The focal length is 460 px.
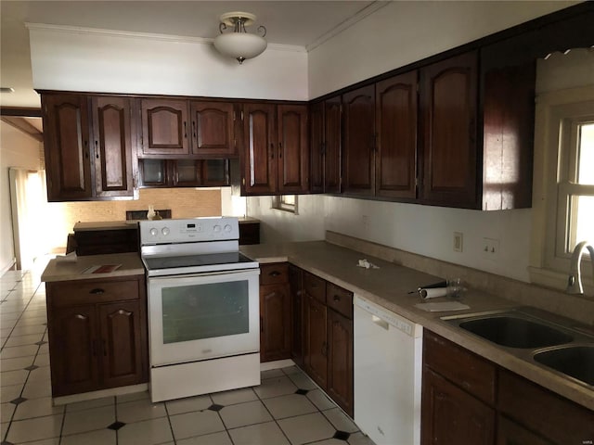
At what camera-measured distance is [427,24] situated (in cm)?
250

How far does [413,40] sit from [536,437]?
205 cm

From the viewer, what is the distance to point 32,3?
9.41 feet

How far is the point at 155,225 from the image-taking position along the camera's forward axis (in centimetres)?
354

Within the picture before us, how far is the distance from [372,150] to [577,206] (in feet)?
4.07

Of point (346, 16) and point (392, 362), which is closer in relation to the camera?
point (392, 362)

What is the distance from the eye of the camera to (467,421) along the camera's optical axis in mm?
1809

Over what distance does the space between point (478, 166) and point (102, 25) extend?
9.10ft

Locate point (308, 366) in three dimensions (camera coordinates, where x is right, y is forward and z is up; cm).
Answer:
(8, 330, -103)

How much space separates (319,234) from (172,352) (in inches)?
69.2

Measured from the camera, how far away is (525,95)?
2146mm

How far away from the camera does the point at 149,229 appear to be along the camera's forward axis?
11.5 ft

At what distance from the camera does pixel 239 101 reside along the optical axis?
149 inches

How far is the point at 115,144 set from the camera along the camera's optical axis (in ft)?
11.4

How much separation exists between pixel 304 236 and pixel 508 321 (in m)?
2.75

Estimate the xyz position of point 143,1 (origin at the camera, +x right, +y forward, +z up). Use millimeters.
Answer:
(-951, 2875, 1370)

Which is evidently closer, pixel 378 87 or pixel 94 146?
pixel 378 87

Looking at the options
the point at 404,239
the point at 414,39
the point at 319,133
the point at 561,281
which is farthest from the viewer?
the point at 319,133

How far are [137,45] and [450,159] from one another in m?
2.53

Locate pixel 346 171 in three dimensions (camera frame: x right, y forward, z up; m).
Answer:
(0.36, 3.34, 0.37)

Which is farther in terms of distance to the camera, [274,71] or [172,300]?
[274,71]

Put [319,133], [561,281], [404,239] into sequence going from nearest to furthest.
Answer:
1. [561,281]
2. [404,239]
3. [319,133]

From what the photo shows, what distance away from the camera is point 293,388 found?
3311mm
